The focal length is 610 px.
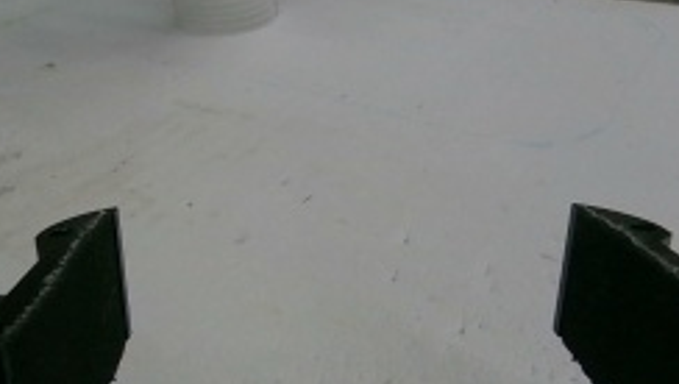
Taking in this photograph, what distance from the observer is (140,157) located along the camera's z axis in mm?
256

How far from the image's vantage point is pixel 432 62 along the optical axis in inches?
12.92

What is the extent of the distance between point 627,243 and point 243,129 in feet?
0.674

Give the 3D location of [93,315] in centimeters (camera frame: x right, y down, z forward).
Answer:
(-3.4, 1.7, 8.1)

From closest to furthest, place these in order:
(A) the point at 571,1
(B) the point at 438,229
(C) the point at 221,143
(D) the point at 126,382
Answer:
(D) the point at 126,382
(B) the point at 438,229
(C) the point at 221,143
(A) the point at 571,1

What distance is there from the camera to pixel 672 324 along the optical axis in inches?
3.16

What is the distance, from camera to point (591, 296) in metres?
0.097

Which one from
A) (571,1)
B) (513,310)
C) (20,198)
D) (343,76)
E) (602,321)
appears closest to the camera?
(602,321)

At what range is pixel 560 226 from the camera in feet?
0.688

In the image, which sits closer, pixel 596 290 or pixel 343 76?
pixel 596 290

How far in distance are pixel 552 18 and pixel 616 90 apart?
0.099 meters

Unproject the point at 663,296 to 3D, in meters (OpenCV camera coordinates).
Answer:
(0.042, 0.014, 0.082)

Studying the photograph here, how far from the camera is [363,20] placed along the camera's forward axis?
39.0 centimetres

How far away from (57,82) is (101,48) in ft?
0.172

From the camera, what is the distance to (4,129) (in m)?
0.285

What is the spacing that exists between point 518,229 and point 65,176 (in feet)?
0.590

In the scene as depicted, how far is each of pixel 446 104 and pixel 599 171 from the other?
76 mm

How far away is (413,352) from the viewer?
0.165 m

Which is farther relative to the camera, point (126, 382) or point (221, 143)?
point (221, 143)

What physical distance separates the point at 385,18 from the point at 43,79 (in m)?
0.211

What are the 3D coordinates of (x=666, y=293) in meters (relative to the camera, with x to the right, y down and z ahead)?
(0.042, 0.013, 0.081)

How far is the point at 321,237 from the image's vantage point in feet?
0.677

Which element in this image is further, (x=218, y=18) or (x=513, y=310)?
(x=218, y=18)
